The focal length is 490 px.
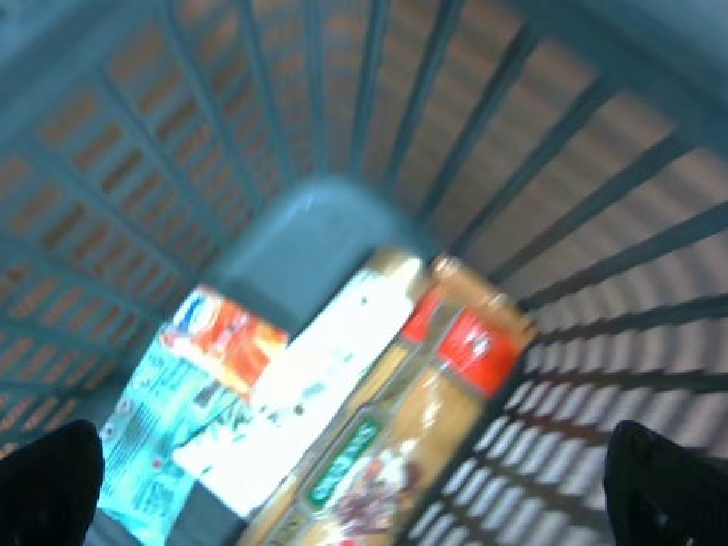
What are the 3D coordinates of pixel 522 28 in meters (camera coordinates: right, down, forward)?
(0.060, -0.093, 0.188)

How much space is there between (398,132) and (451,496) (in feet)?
0.77

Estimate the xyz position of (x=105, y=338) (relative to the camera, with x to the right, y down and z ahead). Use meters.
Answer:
(-0.156, 0.040, 0.291)

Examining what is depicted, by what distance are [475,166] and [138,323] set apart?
229mm

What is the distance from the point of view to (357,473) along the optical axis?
1.060ft

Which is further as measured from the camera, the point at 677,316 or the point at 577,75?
the point at 677,316

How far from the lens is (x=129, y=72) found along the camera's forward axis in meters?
0.18

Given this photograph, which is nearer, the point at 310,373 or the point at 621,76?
the point at 621,76

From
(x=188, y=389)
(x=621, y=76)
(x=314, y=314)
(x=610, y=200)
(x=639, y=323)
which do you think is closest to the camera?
(x=621, y=76)

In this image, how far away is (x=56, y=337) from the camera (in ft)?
0.82

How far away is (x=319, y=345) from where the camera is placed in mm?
350

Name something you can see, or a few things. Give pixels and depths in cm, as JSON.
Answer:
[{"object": "basket", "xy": [587, 197], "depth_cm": 23.9}, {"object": "tan packet", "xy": [443, 385], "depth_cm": 34.1}]

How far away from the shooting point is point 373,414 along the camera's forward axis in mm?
336

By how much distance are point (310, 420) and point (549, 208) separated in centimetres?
20.5

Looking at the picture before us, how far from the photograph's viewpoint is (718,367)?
205 millimetres

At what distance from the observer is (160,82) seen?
199mm

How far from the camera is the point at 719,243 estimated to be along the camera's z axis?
20.4 cm

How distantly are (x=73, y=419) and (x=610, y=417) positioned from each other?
0.32m
